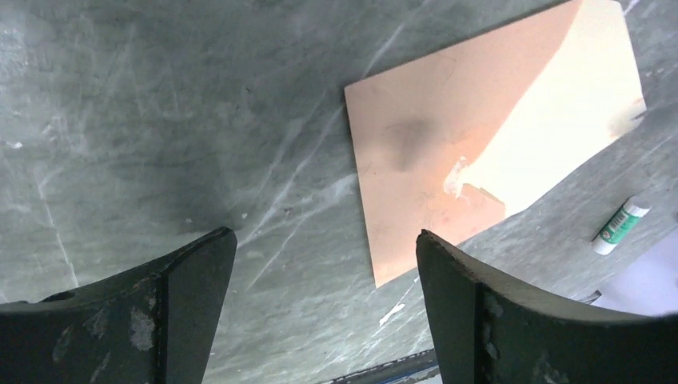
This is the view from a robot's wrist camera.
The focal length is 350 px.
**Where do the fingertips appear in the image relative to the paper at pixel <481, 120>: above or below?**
below

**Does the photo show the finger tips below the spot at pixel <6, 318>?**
no

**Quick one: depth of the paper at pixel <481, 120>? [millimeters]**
171 mm

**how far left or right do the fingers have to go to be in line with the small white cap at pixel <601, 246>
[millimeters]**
right by 315 mm

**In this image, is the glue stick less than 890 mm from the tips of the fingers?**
yes

